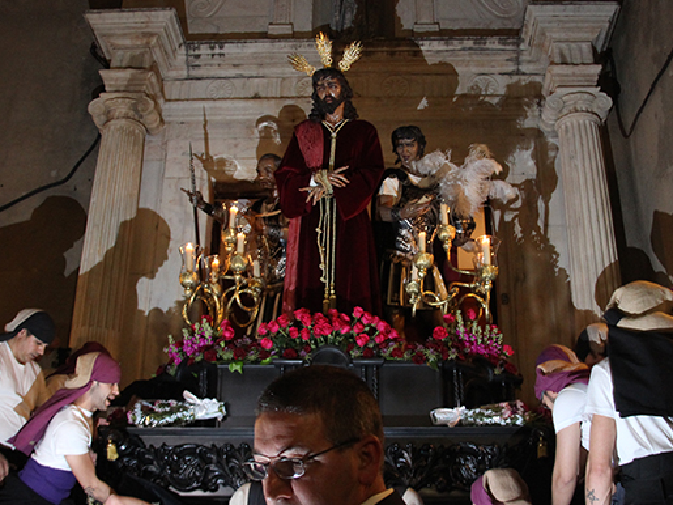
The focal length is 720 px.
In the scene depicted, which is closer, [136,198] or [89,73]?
[136,198]

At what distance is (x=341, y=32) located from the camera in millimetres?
8619

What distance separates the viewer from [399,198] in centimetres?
619

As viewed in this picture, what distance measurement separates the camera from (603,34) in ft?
25.5

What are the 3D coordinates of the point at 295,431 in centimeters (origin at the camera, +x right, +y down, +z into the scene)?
(-10, 42, 171)

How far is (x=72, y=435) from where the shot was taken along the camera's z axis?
157 inches

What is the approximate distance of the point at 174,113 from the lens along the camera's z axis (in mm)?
8264

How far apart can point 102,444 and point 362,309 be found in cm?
193

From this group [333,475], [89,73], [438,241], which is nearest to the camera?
[333,475]

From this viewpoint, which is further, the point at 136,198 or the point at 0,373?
the point at 136,198

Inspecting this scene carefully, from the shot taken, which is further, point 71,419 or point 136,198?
point 136,198

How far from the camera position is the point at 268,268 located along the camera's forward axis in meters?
6.45

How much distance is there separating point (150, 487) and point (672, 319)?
307 centimetres

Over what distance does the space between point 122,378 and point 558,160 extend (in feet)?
16.2

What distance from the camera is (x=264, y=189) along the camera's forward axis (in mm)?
7037

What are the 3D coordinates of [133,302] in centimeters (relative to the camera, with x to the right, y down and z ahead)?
(-204, 51, 733)

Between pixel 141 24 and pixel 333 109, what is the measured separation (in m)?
3.11

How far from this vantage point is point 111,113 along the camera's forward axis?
304 inches

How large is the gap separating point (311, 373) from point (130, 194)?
6.05 metres

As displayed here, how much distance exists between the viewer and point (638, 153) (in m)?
7.69

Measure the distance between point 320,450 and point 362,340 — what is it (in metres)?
3.02

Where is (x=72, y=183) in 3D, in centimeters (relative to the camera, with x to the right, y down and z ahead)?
(-312, -81, 864)

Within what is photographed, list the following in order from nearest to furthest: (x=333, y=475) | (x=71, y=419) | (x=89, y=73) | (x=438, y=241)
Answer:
(x=333, y=475)
(x=71, y=419)
(x=438, y=241)
(x=89, y=73)
